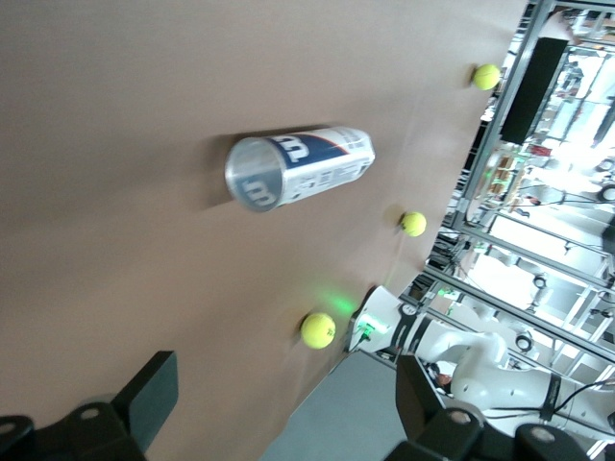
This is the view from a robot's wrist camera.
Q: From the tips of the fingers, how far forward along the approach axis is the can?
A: 22.3 cm
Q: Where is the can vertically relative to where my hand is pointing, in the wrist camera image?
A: 10.6 cm up
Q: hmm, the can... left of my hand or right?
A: left
